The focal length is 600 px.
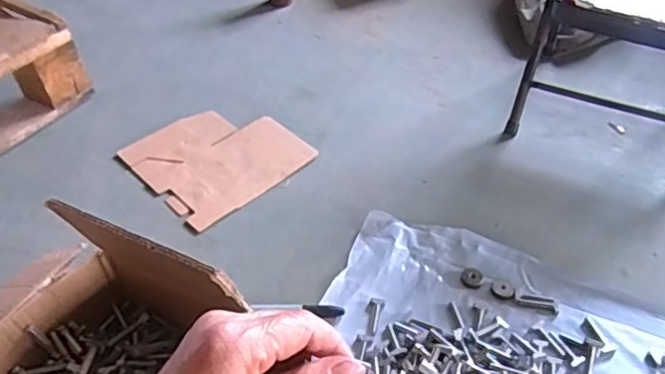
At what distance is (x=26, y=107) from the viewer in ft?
3.83

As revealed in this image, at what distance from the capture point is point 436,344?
76.7 centimetres

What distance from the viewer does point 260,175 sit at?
1043mm

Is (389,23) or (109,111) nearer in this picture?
(109,111)

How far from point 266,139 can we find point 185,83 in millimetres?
275

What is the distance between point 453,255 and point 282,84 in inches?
22.06

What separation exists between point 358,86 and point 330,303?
0.54m

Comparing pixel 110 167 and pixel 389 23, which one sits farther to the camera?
pixel 389 23

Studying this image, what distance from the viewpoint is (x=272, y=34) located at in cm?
139.5

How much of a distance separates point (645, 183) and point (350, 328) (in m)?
0.57

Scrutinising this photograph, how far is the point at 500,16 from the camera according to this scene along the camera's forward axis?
1411 millimetres

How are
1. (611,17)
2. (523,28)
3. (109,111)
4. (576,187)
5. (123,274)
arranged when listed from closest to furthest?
(123,274) < (611,17) < (576,187) < (109,111) < (523,28)

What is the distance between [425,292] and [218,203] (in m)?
0.38

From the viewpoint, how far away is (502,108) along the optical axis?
3.762 ft

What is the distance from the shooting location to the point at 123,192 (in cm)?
103.6

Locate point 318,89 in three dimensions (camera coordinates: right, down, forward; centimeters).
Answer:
(-2.7, -20.1, 122.6)

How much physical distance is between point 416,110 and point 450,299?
1.479ft

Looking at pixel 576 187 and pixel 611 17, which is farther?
pixel 576 187

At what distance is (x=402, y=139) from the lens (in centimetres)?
110.6

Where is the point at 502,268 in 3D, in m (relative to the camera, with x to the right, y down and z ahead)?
(0.251, 0.119, 0.874)

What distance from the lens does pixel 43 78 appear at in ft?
3.70

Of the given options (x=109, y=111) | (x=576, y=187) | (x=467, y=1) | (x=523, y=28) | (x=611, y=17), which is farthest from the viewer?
(x=467, y=1)

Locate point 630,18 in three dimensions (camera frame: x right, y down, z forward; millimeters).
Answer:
(449, -253, 876)
